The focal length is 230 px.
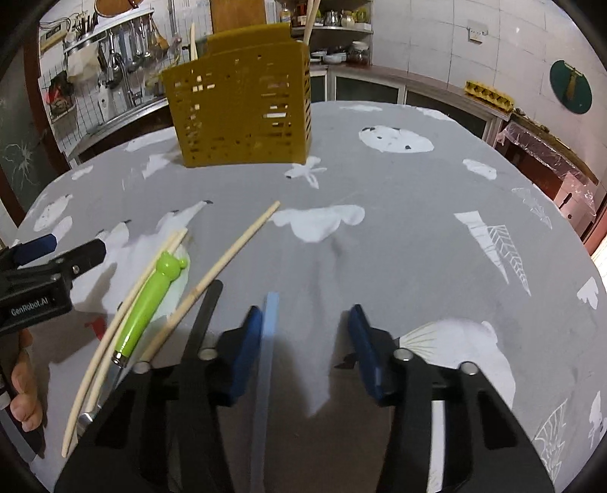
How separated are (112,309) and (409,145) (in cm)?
37.1

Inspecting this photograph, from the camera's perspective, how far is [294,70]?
0.549 feet

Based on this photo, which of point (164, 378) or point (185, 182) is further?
point (185, 182)

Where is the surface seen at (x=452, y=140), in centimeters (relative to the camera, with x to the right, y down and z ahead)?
(24.6, -18.0, 30.0)

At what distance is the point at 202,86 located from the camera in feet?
0.585

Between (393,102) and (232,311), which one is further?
(393,102)

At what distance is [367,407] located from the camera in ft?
0.305

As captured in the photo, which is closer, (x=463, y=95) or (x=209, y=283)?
(x=209, y=283)

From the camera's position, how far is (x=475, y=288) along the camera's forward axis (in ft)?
0.429

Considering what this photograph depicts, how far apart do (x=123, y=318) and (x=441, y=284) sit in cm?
22.0

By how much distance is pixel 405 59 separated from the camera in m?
1.189

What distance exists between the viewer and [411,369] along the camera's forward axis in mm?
64

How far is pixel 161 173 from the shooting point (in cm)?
25.0

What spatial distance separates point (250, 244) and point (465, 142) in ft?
1.272

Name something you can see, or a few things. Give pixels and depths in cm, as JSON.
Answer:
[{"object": "black utensil", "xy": [202, 322], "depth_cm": 12.5}, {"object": "pale blue stick", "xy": [267, 341], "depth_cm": 11.9}, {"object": "green bear-handled utensil", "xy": [150, 303], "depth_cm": 12.5}]

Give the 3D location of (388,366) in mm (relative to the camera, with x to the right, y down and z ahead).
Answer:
(29, 41, 70)

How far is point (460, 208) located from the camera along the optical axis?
0.186 m

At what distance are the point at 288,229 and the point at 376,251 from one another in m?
0.066
